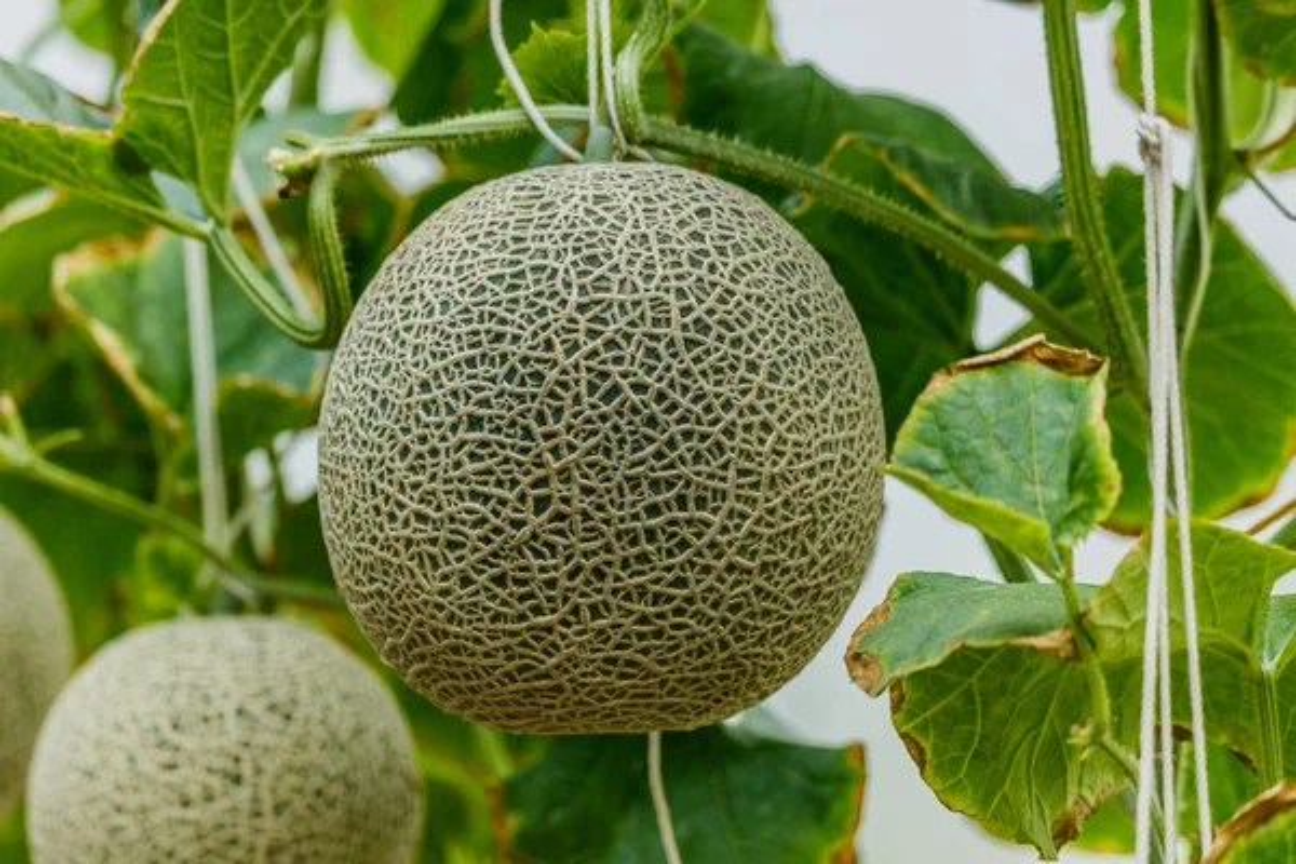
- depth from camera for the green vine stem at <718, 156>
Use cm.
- around 62.3 centimetres
